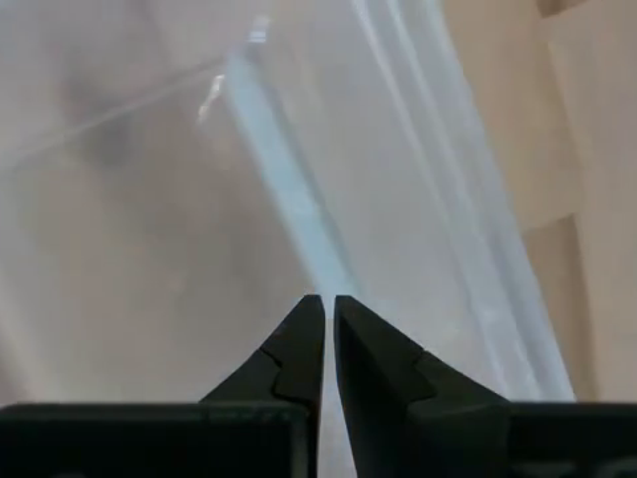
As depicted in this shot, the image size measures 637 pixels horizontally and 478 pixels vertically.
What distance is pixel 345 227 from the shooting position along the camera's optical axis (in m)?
0.157

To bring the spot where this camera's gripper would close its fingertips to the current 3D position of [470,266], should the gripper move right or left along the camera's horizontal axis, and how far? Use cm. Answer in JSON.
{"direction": "right", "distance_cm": 5.3}

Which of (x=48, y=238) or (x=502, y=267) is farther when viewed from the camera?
(x=502, y=267)

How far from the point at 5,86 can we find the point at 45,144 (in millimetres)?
22

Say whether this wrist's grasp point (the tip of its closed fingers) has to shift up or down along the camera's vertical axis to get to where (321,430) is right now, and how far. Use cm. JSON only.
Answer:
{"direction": "down", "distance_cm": 5.5}

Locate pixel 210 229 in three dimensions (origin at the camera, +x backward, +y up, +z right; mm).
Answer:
(-152, 4, -39)

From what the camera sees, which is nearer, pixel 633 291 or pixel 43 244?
pixel 43 244

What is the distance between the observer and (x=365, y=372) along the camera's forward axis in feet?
0.252

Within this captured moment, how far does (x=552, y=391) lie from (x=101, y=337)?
0.583 ft

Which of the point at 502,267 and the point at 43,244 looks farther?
the point at 502,267

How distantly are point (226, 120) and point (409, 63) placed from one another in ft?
0.220

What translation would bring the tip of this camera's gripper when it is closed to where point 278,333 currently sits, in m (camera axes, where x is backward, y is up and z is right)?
(0.029, 0.002, -0.012)

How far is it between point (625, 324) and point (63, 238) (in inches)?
8.57

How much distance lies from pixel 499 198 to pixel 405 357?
0.361 ft

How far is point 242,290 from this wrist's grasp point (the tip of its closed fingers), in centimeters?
5.7

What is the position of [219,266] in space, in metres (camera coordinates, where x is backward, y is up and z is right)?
(-0.155, -0.010, -0.036)

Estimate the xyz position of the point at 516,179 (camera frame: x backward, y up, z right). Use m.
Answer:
(-0.163, 0.022, 0.073)

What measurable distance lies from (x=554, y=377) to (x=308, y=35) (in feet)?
0.530

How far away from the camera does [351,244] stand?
15.9 centimetres

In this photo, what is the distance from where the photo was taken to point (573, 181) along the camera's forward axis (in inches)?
6.50

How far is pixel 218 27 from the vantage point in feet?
0.468

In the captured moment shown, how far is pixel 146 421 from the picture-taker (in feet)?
0.110

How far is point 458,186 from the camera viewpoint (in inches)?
6.32

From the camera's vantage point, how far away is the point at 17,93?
139mm

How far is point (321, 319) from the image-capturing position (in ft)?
0.298
